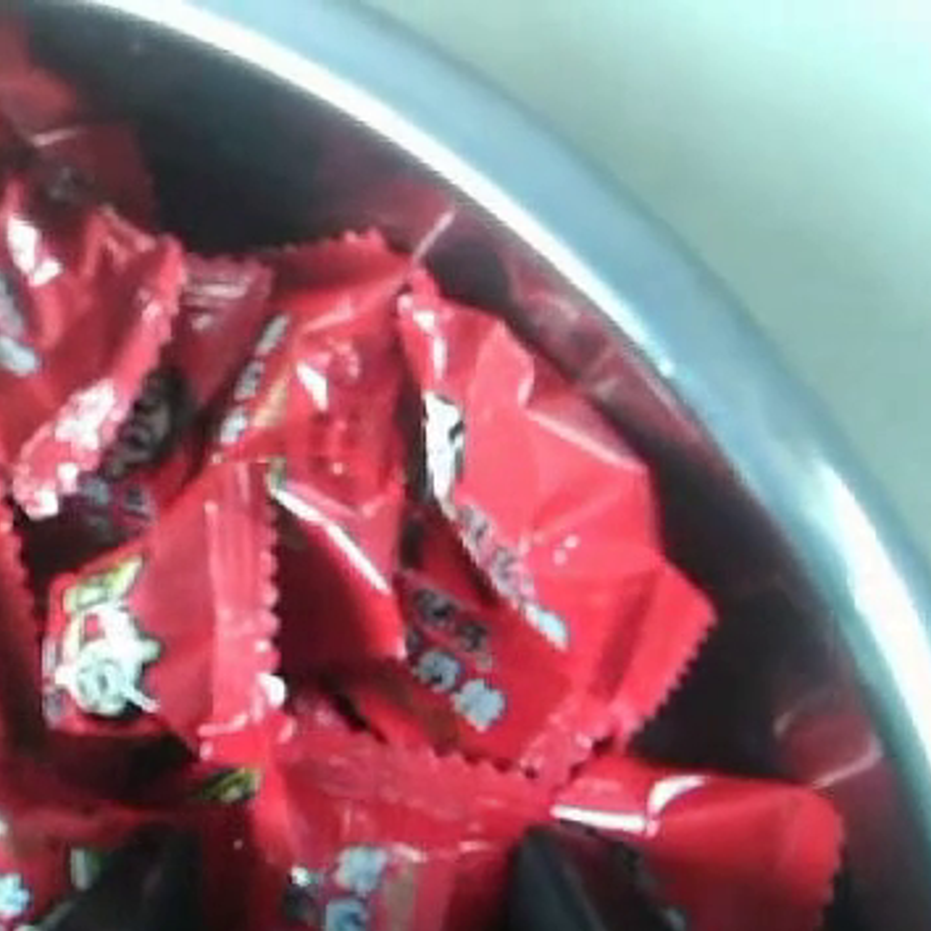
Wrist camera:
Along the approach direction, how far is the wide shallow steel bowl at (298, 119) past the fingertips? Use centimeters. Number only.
1.8

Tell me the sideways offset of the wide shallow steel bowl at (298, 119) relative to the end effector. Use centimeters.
left: 0.5

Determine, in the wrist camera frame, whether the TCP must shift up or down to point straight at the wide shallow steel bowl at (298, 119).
up

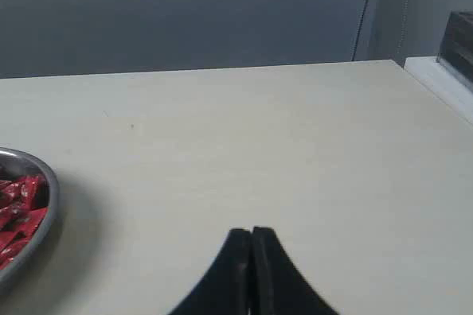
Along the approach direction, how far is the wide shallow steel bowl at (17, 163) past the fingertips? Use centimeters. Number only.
27.1

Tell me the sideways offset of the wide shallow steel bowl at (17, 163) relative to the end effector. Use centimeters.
left: 23.4

